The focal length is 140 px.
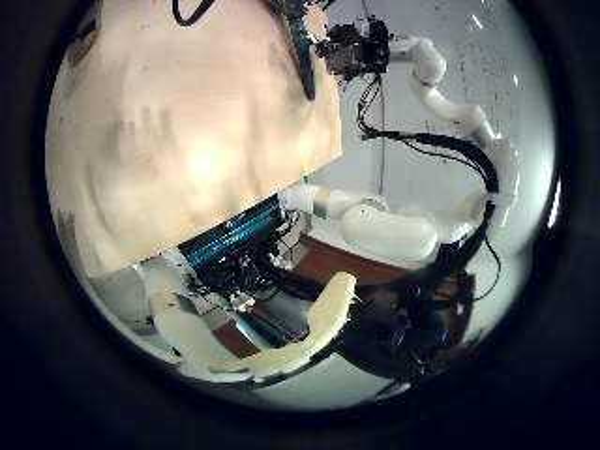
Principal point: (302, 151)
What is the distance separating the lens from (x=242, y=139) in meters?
0.298

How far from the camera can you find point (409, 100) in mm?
762

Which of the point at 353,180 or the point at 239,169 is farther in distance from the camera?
the point at 353,180

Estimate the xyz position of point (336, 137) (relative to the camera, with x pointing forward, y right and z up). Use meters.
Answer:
(0.666, 0.163, 0.069)

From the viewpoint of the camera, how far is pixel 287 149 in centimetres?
41.0

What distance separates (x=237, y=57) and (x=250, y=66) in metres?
0.039

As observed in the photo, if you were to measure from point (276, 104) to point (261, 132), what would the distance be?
0.091m

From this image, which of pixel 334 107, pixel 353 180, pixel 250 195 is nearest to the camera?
pixel 250 195

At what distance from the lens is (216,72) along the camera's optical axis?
234 millimetres

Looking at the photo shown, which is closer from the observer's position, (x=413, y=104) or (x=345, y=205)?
(x=345, y=205)

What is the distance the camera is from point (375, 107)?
3.053 ft

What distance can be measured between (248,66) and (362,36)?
0.942 ft

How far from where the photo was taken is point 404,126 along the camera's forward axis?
0.833 metres

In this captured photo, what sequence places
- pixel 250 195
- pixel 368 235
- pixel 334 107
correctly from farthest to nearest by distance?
pixel 334 107, pixel 250 195, pixel 368 235

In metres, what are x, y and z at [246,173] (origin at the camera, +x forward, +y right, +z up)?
(0.309, -0.127, -0.048)

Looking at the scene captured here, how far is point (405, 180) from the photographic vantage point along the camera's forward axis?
91.2 centimetres

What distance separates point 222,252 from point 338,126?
677 mm

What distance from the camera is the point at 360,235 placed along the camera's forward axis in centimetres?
24.2

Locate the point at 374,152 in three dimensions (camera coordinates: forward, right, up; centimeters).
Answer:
(103.4, 55.8, -0.4)

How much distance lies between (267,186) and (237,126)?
169 millimetres

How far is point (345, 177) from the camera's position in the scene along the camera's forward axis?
1241 mm

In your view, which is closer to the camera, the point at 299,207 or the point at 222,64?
the point at 222,64

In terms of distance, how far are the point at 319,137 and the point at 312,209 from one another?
0.881 feet
